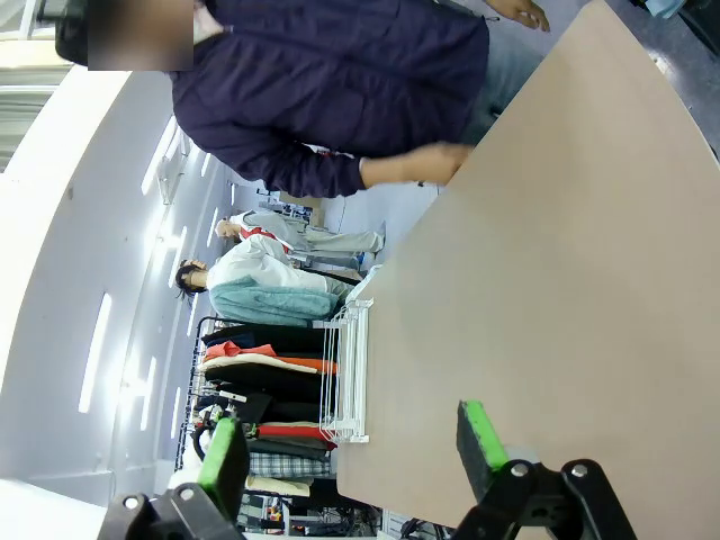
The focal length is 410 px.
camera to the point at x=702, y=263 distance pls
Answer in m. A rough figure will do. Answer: ~0.27 m.
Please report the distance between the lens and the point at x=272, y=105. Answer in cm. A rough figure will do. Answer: ~69 cm.
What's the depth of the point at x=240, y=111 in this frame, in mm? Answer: ~698 mm.
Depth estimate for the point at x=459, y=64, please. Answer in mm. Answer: ~663 mm.
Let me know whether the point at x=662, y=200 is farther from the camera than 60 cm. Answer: Nope.
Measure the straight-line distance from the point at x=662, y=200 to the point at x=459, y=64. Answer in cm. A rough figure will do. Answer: ~47 cm.
